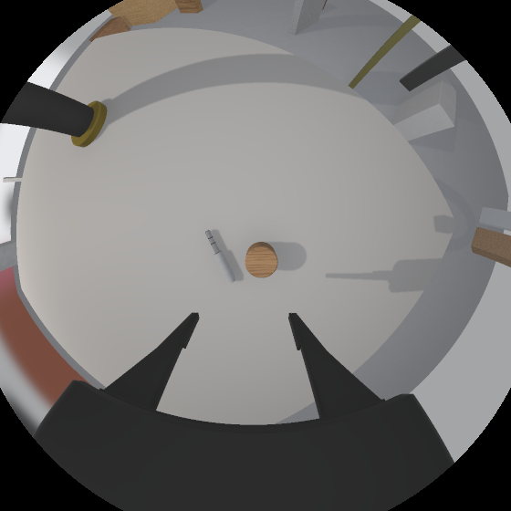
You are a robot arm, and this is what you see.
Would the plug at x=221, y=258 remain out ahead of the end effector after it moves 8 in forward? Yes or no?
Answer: No.
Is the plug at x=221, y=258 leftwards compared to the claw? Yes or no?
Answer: Yes.
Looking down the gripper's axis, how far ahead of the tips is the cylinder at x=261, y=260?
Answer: Approx. 0.071 m.
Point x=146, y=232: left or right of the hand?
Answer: Left.
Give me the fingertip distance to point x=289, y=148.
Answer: Approx. 0.194 m.
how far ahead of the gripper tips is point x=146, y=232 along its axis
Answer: Approx. 0.103 m.
